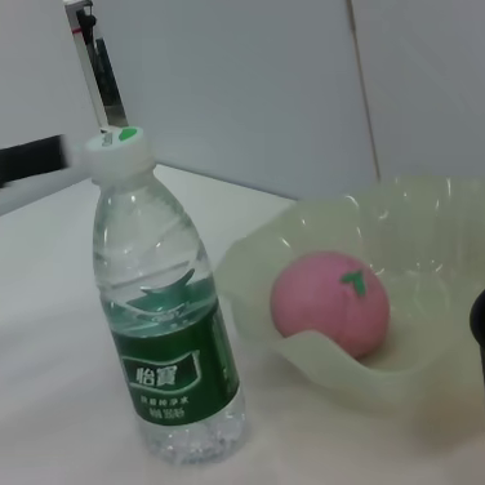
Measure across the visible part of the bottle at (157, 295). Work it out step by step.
True span ≈ 5.9 cm
Opposite edges: (103, 309), (213, 281)
Apparent span = √((213 - 103)² + (309 - 281)²) = 114 px
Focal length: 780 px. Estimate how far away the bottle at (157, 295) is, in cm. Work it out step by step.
Depth = focal length × true span / apparent span = 780 × 5.9 / 114 = 40.4 cm
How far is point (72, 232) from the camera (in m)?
0.792
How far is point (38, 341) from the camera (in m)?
0.597
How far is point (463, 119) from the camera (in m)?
0.518
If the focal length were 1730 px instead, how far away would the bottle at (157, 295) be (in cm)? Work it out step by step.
Depth = focal length × true span / apparent span = 1730 × 5.9 / 114 = 89.5 cm
